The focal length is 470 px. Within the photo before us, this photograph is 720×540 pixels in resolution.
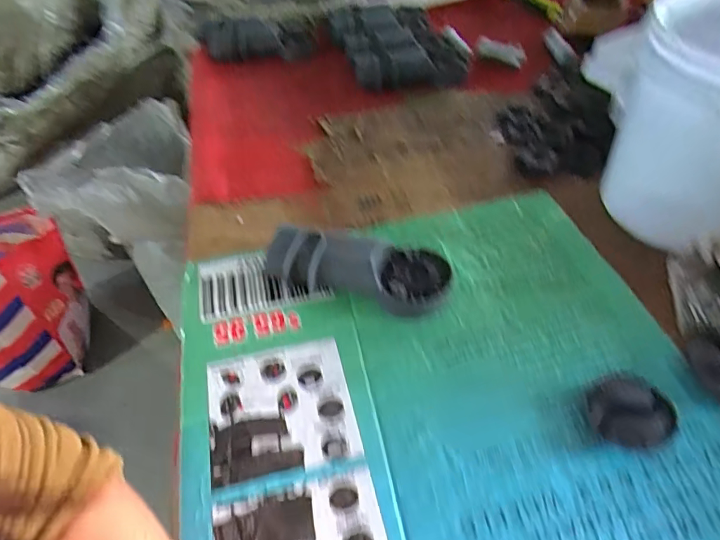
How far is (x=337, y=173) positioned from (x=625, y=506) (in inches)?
16.31

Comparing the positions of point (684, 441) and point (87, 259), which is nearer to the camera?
point (684, 441)

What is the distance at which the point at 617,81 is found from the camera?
51.3 cm

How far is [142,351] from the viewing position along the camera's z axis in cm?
123.3

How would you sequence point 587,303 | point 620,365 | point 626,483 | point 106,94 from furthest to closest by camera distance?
point 106,94 → point 587,303 → point 620,365 → point 626,483

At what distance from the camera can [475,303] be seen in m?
0.410

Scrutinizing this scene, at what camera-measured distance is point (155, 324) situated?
131.7cm

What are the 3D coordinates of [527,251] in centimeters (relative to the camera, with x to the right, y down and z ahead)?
(16.1, -1.7, 45.2)

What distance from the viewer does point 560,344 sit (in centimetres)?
38.0

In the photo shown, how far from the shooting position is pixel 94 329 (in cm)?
128.7

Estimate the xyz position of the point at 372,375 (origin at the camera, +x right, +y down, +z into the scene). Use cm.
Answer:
(1.0, 8.1, 36.1)

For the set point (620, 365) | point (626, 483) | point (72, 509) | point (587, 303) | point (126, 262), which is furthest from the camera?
point (126, 262)

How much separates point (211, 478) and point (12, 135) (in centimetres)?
89.3

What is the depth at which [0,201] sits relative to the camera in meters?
1.615

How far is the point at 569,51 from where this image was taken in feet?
2.264

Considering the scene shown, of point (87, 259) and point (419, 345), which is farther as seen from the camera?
point (87, 259)

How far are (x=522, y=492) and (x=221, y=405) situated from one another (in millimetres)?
220

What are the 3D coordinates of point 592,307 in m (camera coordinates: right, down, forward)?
(0.198, 0.032, 0.401)

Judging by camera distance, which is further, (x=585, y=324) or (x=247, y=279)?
(x=247, y=279)

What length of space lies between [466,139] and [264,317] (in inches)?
13.24

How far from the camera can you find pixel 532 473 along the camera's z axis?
311mm

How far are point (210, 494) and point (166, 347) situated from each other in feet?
3.278

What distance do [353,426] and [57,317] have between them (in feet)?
3.388
